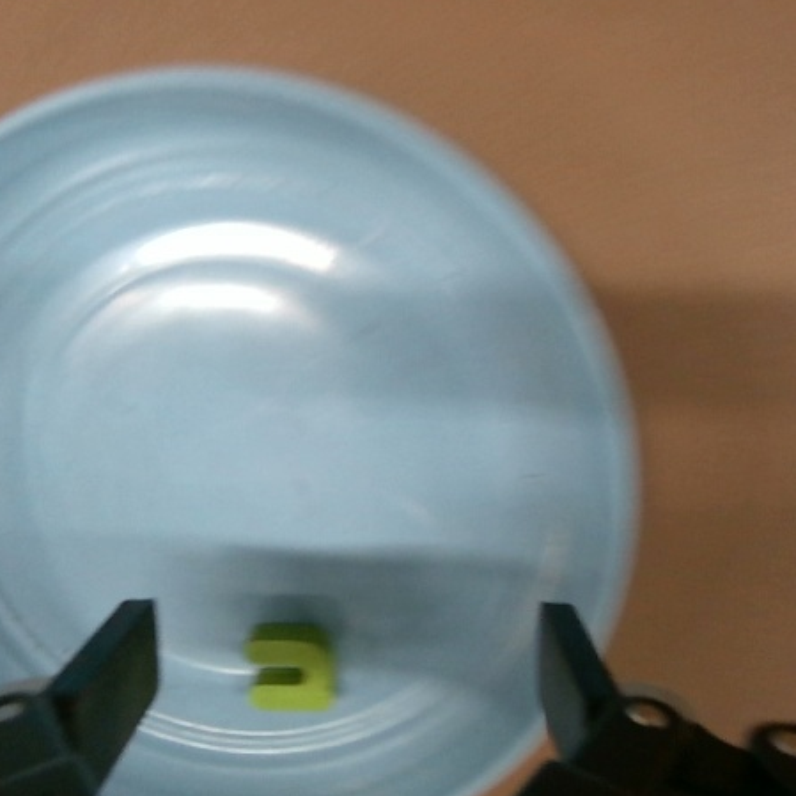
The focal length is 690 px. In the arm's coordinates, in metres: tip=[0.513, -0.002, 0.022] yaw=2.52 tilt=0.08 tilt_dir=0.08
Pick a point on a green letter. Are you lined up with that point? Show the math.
Green letter: at (291, 667)
Where the gripper would land: (358, 599)
Gap right in the picture ~ -0.018 m
Gap up in the picture ~ -0.019 m
Picture right, in the arm's axes = (cos(yaw), sin(yaw)) = (cos(2.52), sin(2.52)) = (-0.813, 0.582)
Picture up, in the arm's axes = (-sin(yaw), cos(yaw)) = (-0.582, -0.813)
Move = gap right * picture right + gap up * picture up = -0.018 * (-0.813, 0.582) + (-0.019) * (-0.582, -0.813) = (0.026, 0.005) m
Goal = tip + move = (0.513, -0.002) + (0.026, 0.005) = (0.539, 0.003) m
Distance to move = sqrt(0.026**2 + 0.005**2) = 0.026 m
Lined up (within 0.02 m)? 0.026 >= 0.02, so no
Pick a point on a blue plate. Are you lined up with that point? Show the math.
Blue plate: at (31, 398)
Where the gripper would land: (358, 599)
Gap right in the picture ~ -0.087 m
Gap up in the picture ~ 0.057 m
Picture right, in the arm's axes = (cos(yaw), sin(yaw)) = (cos(2.52), sin(2.52)) = (-0.813, 0.582)
Picture up, in the arm's axes = (-sin(yaw), cos(yaw)) = (-0.582, -0.813)
Move = gap right * picture right + gap up * picture up = -0.087 * (-0.813, 0.582) + 0.057 * (-0.582, -0.813) = (0.038, -0.097) m
Goal = tip + move = (0.513, -0.002) + (0.038, -0.097) = (0.551, -0.099) m
Distance to move = sqrt(0.038**2 + (-0.097)**2) = 0.104 m
Lined up (within 0.02 m)? 0.104 >= 0.02, so no
